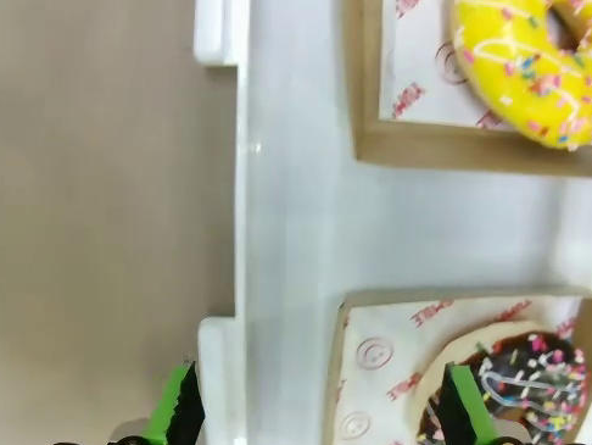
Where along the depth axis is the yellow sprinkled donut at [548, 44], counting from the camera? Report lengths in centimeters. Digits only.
13.6
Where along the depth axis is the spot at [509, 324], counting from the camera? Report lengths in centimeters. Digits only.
18.0
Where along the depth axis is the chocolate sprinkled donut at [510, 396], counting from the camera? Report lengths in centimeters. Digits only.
16.6
